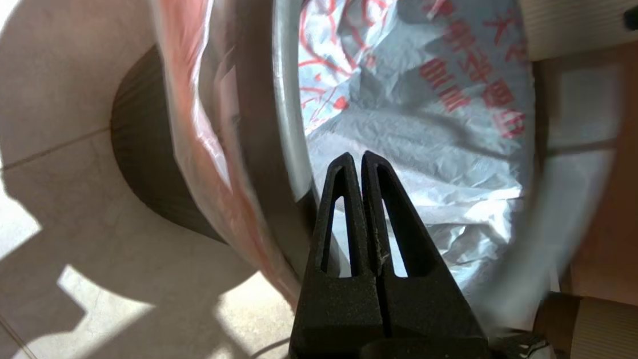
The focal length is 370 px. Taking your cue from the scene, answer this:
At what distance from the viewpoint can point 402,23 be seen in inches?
9.93

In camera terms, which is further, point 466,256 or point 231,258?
point 231,258

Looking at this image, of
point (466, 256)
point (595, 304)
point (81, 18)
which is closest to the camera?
point (466, 256)

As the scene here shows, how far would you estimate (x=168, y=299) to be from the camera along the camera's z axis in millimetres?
369

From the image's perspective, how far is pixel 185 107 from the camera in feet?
0.386

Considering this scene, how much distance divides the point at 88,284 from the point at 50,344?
52mm

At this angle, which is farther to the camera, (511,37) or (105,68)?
(105,68)

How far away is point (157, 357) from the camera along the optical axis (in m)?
0.362

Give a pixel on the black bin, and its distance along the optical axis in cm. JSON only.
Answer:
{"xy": [141, 159], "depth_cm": 28.7}

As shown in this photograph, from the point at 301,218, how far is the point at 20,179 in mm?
289

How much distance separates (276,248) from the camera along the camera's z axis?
0.388 ft

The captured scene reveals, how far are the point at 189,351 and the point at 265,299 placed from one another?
101 mm

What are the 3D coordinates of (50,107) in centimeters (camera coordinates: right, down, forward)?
(-21.8, -5.8, 30.2)

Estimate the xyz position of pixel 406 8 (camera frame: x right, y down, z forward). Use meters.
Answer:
(0.059, -0.116, 0.250)

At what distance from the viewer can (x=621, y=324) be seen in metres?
0.913

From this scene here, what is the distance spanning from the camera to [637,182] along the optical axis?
92.8cm

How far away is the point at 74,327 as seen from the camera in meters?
0.315

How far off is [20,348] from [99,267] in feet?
0.253
